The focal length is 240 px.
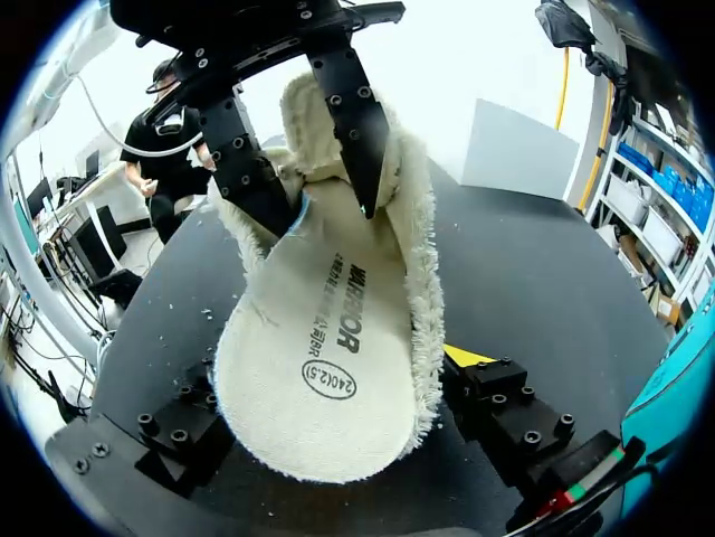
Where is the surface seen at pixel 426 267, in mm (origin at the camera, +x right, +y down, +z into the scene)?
(27, 1, 91)

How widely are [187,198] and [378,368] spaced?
1.54 meters

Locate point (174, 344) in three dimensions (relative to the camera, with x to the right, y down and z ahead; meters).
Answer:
(-0.125, 0.053, 0.118)

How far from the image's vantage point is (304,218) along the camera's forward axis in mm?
110

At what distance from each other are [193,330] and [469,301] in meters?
0.20

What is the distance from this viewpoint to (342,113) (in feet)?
0.28

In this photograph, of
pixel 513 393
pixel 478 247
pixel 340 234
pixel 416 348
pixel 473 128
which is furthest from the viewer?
pixel 473 128

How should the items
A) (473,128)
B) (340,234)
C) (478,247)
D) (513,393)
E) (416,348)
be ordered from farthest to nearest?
(473,128)
(478,247)
(340,234)
(416,348)
(513,393)

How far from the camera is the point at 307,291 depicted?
3.36 inches

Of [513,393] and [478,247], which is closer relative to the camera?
[513,393]

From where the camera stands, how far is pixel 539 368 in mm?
114

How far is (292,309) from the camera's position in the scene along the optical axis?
77 millimetres

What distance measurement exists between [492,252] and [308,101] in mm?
201

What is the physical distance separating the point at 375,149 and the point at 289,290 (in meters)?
0.07

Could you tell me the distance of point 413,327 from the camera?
9.0cm

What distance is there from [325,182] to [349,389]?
0.12 meters

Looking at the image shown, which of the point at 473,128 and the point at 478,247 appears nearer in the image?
the point at 478,247

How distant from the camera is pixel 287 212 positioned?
0.354ft

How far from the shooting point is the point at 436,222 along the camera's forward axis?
0.24 m

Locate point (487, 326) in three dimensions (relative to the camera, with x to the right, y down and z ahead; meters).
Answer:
(0.089, 0.042, 0.143)

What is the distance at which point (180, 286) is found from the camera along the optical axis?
0.510 ft

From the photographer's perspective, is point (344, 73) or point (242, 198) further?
point (242, 198)
